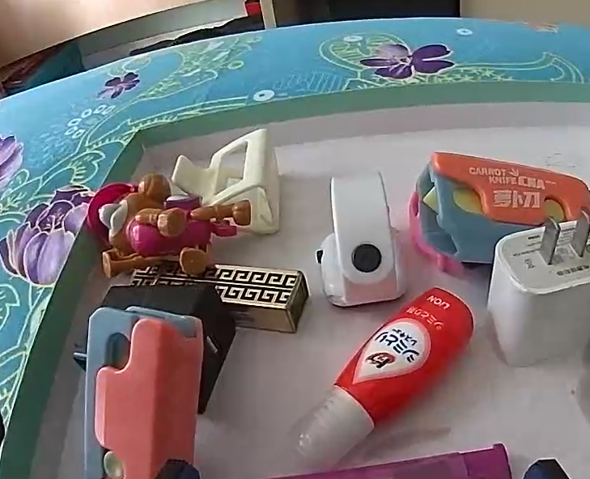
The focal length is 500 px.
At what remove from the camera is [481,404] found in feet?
0.505

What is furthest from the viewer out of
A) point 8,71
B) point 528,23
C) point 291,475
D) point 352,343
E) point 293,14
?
point 8,71

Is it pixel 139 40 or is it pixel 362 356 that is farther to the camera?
pixel 139 40

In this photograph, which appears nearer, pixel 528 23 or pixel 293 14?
pixel 528 23

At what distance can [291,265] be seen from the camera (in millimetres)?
220

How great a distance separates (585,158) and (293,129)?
169mm

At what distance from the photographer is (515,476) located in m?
0.133

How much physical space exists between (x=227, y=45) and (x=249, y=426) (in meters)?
0.358

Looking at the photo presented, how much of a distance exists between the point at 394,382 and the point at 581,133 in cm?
21.3

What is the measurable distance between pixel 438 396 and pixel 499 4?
1.304m

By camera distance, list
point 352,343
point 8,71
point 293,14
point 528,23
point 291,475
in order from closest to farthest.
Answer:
point 291,475 < point 352,343 < point 528,23 < point 293,14 < point 8,71

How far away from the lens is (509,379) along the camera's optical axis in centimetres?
15.8

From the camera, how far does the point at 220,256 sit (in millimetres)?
235

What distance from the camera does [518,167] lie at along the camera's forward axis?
177 millimetres

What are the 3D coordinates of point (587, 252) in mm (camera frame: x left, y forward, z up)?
(-95, 142, -1)

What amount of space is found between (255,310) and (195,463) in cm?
6.1

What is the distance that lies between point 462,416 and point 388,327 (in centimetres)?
4.0

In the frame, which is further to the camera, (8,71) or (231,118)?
(8,71)

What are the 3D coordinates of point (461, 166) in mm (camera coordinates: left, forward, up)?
(-59, 172, 28)

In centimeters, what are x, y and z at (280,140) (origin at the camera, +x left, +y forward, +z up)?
(0.9, 29.4, 6.0)

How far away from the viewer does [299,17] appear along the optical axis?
4.165ft

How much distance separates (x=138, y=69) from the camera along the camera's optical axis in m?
0.434

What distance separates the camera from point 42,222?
0.306m
